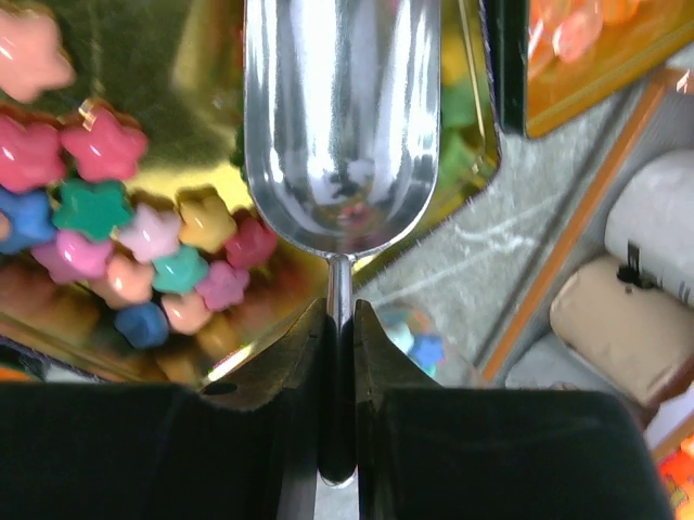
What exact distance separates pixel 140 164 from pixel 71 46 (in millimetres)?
41

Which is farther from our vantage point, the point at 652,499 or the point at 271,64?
the point at 271,64

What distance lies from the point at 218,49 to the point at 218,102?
1.8 cm

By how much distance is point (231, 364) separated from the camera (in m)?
0.190

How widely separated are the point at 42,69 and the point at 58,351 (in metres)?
0.084

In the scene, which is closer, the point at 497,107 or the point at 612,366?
the point at 497,107

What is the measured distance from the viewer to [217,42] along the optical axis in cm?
14.4

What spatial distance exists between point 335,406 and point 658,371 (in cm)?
34.0

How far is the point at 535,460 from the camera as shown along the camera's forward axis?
30 mm

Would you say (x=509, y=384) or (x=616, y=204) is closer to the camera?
(x=616, y=204)

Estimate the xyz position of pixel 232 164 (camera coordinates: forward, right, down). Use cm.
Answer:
(17.0, -4.9, -3.7)

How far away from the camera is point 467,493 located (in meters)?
0.029

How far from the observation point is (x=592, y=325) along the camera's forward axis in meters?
0.378

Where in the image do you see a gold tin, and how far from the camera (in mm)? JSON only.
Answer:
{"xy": [152, 76], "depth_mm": 140}

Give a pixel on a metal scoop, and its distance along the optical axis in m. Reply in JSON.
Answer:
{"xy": [342, 119], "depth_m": 0.125}

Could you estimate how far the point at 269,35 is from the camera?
11.9 cm

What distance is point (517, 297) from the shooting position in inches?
15.41

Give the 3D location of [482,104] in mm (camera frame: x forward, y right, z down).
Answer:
(164, 49, -59)

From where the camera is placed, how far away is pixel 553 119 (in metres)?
0.191
